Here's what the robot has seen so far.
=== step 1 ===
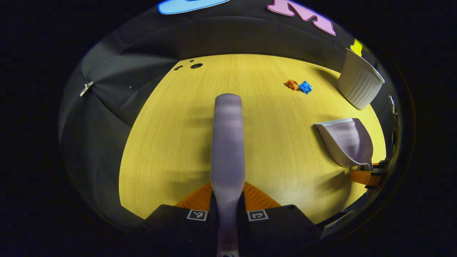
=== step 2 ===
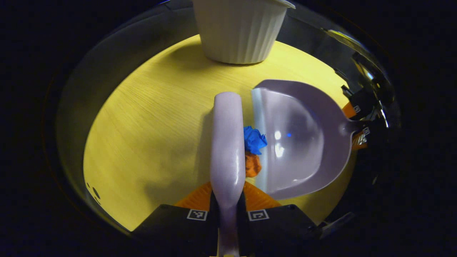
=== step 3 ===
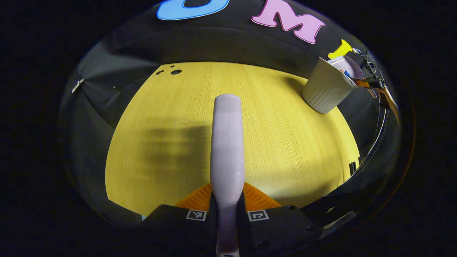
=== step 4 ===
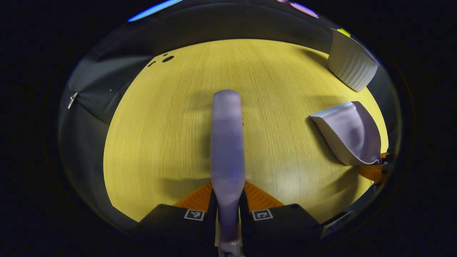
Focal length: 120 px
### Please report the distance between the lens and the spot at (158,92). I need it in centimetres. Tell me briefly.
It's 23.7 cm away.

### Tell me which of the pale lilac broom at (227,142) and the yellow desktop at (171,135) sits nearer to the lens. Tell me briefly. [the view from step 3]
Closer: the pale lilac broom

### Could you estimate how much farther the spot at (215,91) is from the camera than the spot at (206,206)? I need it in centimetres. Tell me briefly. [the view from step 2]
Close to 12.5 cm.

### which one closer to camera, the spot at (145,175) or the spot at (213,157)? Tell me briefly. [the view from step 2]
Should be the spot at (213,157).

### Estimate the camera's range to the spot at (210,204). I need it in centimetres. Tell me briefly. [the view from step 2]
8.7 cm.

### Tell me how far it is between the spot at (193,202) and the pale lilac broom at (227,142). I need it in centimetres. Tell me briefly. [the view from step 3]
Approximately 8.0 cm.

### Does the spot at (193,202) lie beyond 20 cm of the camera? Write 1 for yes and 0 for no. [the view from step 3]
0

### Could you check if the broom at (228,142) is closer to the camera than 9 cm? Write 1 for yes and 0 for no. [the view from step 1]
0

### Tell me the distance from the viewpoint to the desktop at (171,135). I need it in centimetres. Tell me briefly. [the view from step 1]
I'd say 23.0 cm.

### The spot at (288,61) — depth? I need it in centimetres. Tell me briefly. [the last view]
It's about 26.1 cm away.

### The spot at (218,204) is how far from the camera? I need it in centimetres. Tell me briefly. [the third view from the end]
It's about 9.6 cm away.

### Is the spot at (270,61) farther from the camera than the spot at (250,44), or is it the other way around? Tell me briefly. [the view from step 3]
The spot at (270,61) lies farther out.

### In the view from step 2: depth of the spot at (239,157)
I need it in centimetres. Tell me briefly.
Its depth is about 11.7 cm.

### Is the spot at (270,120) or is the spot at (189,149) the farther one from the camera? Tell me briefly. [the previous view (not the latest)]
The spot at (270,120), I'd say.

